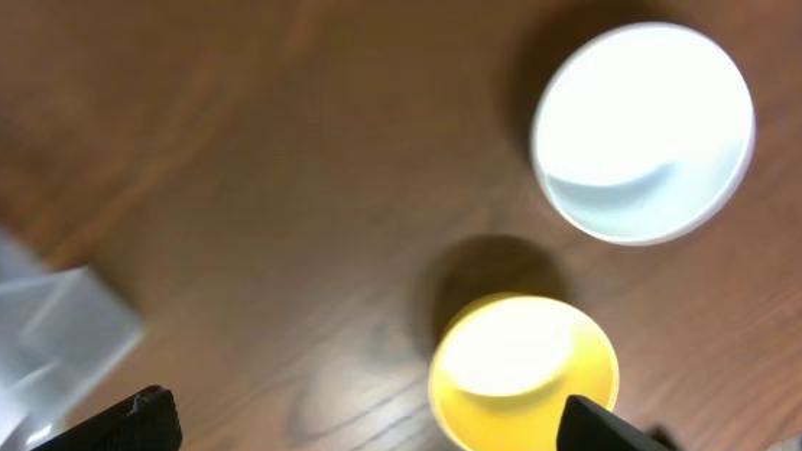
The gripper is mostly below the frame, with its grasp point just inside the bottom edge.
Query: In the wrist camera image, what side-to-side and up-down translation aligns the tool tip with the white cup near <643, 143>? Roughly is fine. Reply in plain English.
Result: That's 18cm right and 1cm up.
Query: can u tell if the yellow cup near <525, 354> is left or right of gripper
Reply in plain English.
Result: Right, judging by the image.
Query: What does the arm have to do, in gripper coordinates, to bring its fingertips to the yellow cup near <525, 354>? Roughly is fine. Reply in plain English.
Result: Move 12cm right, 13cm down and 21cm forward.
